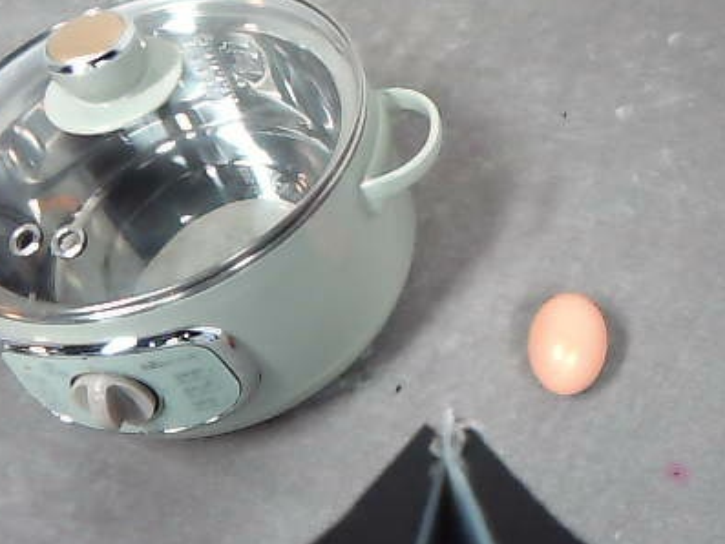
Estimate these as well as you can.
Question: How far laterally do the gripper fingers have to travel to be aligned with the knob located at (117, 400)?
Answer: 160 mm left

Question: What distance is the egg from the robot's fingertips?
Answer: 302 mm

Question: What is the distance that the fingertips are from the lid?
Answer: 436 mm

Question: How far forward of the tool tip is the knob located at (117, 400), along the tool axis?
Answer: 232 mm

